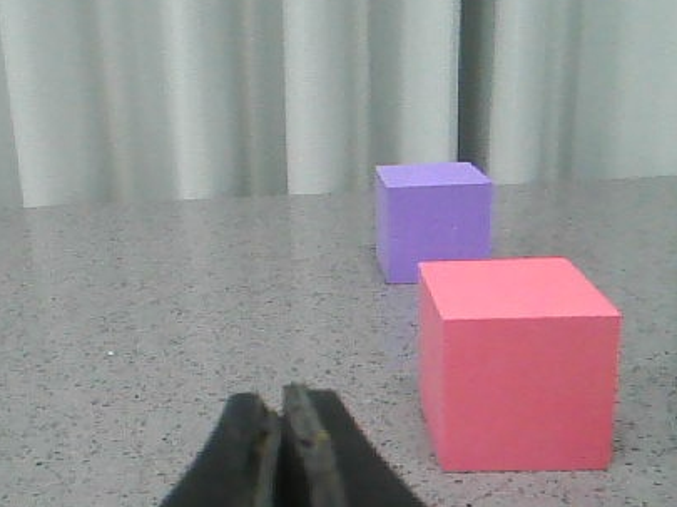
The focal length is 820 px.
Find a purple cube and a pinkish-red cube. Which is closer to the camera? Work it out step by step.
Purple cube: at (435, 204), depth ≈ 47.1 cm
Pinkish-red cube: at (517, 333), depth ≈ 28.1 cm
Compare the depths: 28.1 < 47.1
Answer: pinkish-red cube
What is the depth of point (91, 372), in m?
0.392
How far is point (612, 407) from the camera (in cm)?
28.8
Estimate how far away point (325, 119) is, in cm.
69.9
